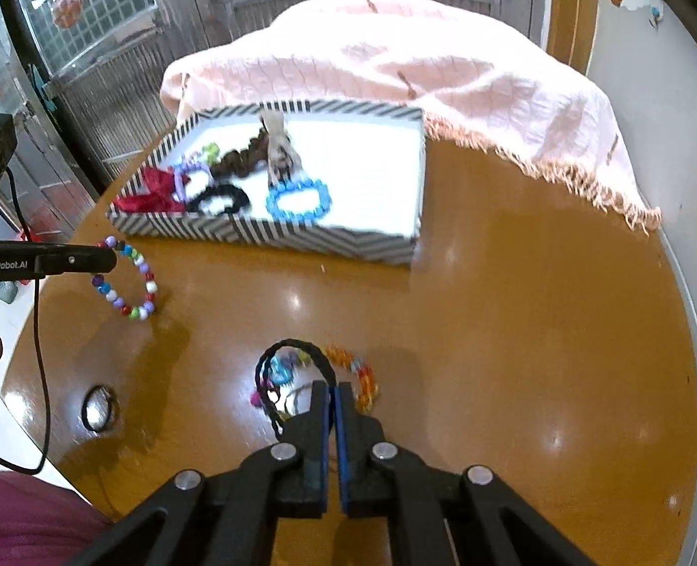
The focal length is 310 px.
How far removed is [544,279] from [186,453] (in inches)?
12.57

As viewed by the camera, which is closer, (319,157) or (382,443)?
(382,443)

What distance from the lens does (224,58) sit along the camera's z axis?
0.366 metres

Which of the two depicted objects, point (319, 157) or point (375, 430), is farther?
point (319, 157)

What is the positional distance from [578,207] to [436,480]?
374 millimetres

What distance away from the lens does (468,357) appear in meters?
0.200

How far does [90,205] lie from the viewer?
108.9 cm

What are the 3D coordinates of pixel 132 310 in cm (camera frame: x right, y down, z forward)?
(-18.5, 2.0, 21.5)

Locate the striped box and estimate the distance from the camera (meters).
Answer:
[289, 232], 0.236 meters

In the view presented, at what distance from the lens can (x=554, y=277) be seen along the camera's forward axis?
23.5cm

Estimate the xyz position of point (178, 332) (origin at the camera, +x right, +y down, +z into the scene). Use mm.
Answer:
(-138, 38, 219)

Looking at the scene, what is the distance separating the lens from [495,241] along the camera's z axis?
257 millimetres

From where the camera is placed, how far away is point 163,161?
33.7cm

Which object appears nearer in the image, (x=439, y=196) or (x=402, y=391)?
(x=402, y=391)

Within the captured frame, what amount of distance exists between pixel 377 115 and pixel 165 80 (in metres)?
0.379

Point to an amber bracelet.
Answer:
(359, 375)

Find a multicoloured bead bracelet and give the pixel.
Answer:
(132, 290)

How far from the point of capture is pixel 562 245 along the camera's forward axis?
0.840 feet

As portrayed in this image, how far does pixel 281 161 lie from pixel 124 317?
219 millimetres

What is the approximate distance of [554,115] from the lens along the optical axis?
0.899 ft
